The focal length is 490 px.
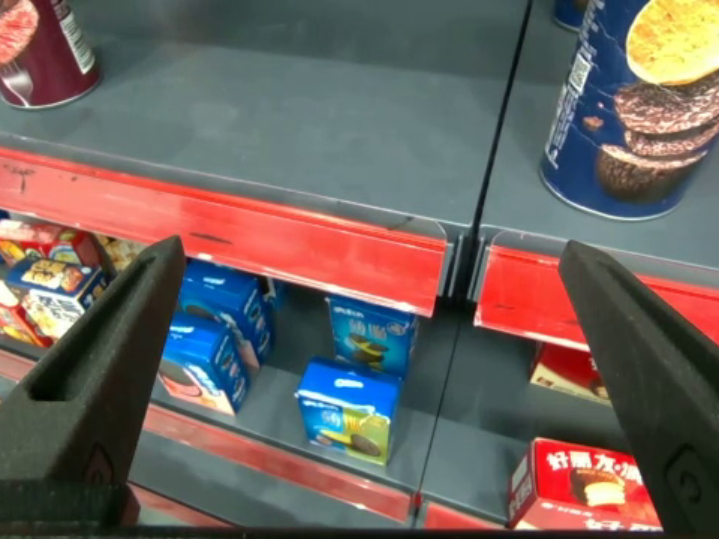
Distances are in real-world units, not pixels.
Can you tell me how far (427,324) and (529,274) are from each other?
438 millimetres

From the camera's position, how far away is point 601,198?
0.225m

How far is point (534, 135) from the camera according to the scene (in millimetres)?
276

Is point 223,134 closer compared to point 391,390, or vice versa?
point 223,134

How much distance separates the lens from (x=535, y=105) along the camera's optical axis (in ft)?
0.970

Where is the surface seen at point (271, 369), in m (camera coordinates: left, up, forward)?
(0.112, -0.127, 0.618)

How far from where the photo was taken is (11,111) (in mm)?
320

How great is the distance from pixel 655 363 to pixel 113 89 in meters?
0.361

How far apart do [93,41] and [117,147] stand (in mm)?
162

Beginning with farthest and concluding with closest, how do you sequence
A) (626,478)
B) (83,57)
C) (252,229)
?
(626,478) > (83,57) > (252,229)

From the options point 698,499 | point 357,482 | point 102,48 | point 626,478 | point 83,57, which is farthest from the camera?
point 357,482

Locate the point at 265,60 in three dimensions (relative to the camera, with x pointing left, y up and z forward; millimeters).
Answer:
(68, 151, 349)

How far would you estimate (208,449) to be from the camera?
1.999 feet

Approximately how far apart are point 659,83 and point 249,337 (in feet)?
1.579

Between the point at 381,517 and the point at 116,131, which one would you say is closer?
the point at 116,131

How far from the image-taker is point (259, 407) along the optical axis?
1.929 ft

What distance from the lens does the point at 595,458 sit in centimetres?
44.6

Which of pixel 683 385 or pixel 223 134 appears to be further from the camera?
pixel 223 134

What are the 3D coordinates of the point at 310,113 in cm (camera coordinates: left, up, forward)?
(3.1, 9.8, 30.3)

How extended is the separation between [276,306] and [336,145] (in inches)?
15.52

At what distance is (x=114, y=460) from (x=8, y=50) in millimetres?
317

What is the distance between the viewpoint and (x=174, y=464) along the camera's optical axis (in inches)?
30.64

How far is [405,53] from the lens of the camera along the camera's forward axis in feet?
1.135
